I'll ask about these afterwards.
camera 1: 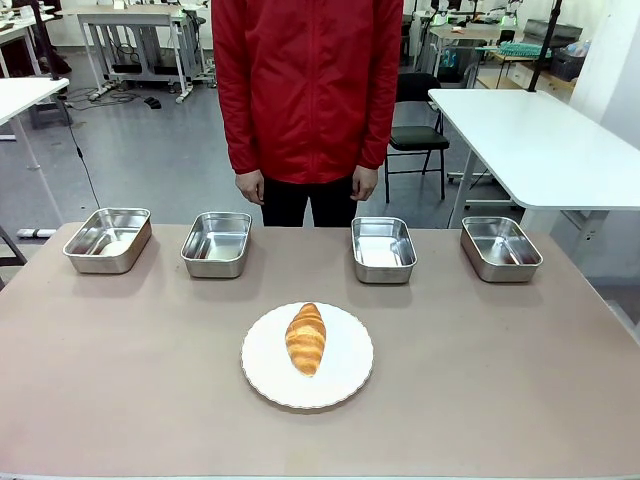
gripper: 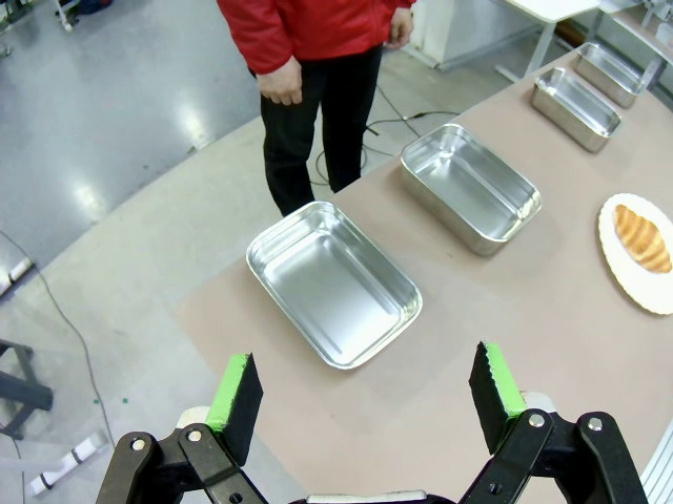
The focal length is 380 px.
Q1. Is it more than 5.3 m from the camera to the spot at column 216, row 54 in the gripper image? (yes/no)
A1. No

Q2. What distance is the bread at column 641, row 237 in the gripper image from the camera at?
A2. 0.461 m, roughly.

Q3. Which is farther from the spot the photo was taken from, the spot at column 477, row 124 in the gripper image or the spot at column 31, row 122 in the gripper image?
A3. Farther: the spot at column 31, row 122 in the gripper image

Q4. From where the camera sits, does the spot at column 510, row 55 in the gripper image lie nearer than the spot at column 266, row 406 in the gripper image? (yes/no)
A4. No

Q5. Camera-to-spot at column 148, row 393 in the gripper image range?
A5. Around 1.220 m.

